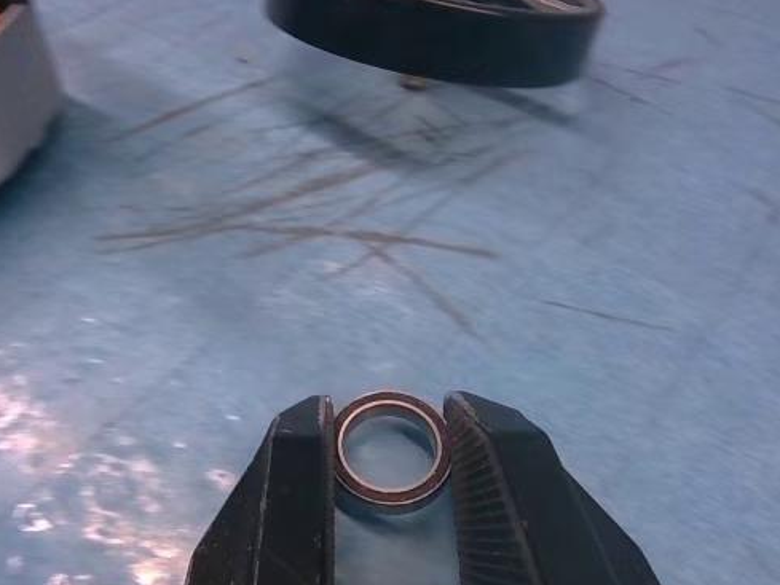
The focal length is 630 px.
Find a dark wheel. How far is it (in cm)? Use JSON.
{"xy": [434, 21], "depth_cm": 13.0}
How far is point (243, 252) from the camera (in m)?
0.14
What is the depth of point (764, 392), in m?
0.12
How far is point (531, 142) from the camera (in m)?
0.16
